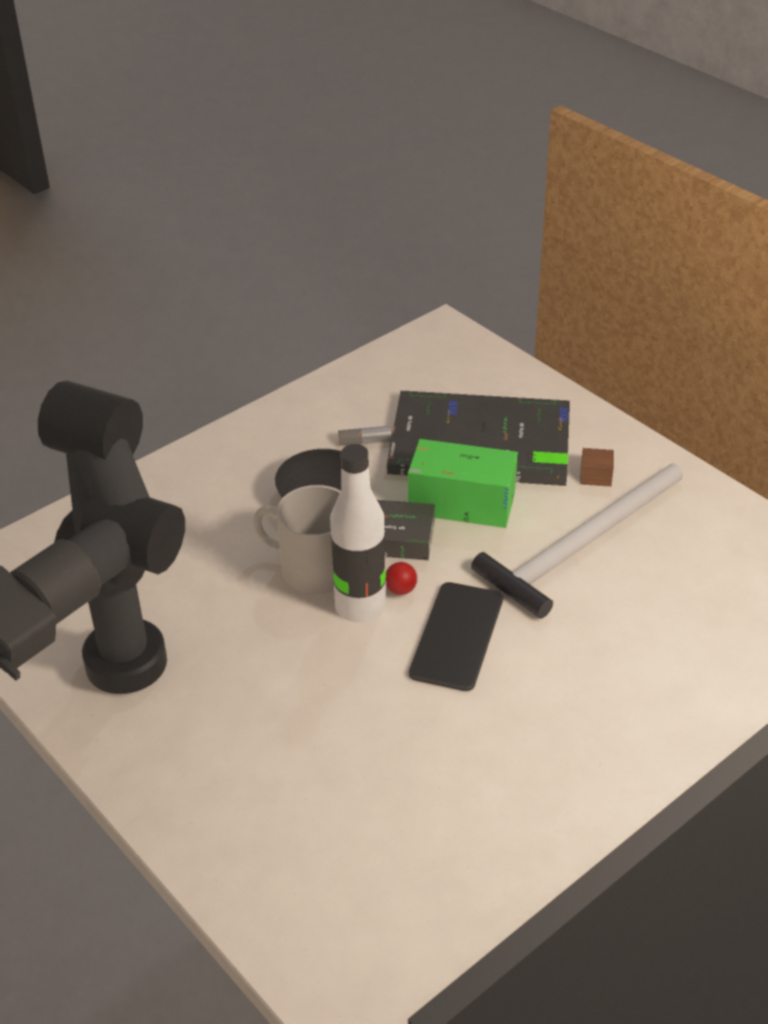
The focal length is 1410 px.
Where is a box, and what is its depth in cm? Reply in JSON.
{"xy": [464, 482], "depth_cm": 172.0}
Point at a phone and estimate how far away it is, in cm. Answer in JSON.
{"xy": [456, 636], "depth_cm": 160.8}
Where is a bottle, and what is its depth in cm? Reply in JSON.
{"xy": [358, 541], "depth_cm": 155.2}
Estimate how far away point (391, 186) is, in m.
4.146
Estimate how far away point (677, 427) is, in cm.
218.4
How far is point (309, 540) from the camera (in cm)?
161.6
